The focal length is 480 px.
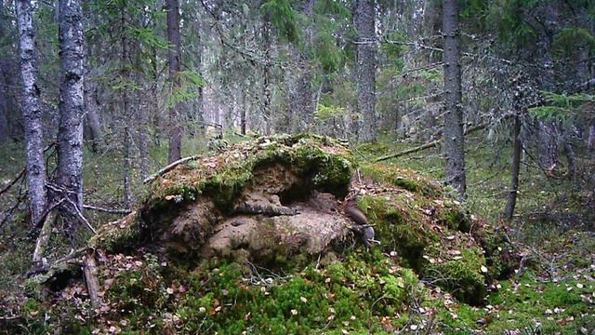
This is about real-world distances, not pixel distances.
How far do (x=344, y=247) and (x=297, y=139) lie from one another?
5.22 ft

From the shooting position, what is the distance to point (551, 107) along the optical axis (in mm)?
7242

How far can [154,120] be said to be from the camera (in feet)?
37.3

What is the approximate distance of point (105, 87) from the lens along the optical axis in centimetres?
1255

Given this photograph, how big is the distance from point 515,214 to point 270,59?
7024mm

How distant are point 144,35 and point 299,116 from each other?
5.22 m

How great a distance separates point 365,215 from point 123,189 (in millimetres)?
8336

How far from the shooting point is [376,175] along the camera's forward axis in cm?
759

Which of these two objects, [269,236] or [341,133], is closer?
[269,236]

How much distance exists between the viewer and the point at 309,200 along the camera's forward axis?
6.38m

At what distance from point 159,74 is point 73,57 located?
12.3ft

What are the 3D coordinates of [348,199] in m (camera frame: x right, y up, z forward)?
(0.70, -0.44, 6.58)

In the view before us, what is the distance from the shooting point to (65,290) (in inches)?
196

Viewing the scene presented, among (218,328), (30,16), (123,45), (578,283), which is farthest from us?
(123,45)

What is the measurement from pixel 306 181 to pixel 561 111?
13.6 feet

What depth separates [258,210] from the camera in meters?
5.77

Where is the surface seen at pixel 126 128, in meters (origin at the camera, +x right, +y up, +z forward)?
(-3.71, 0.84, 10.40)

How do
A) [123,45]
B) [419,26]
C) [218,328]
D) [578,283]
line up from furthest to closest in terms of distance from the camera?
[419,26], [123,45], [578,283], [218,328]

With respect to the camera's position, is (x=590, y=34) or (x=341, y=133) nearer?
(x=590, y=34)

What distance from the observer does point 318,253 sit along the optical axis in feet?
18.7

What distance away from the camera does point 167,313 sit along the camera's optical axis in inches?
190

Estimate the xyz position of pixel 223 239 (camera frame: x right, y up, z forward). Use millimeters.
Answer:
(-839, -817, 5430)

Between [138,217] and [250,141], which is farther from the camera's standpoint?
[250,141]
